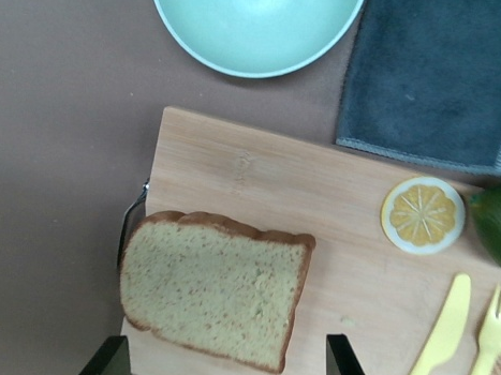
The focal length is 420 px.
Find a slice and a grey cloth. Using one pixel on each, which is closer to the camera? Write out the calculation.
Slice: at (211, 283), depth ≈ 32.4 cm
Grey cloth: at (463, 12), depth ≈ 27.6 cm
Compare the depths: 27.6 < 32.4
Closer to the camera: grey cloth
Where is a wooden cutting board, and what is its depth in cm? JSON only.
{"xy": [376, 294], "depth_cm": 32.1}
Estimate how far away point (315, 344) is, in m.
0.339
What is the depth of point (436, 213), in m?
0.298
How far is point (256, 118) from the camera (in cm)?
31.5
